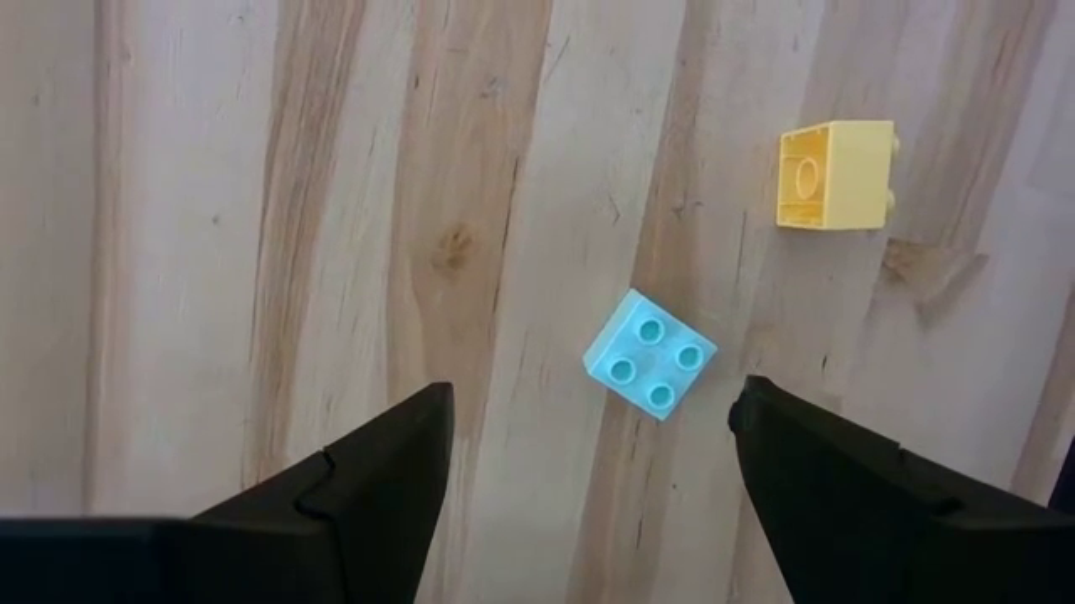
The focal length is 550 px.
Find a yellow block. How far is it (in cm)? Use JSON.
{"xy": [833, 195], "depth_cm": 16.0}
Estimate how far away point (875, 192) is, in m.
0.16
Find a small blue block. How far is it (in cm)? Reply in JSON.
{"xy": [647, 358], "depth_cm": 17.8}
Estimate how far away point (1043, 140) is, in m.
0.19
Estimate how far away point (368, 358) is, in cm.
19.7
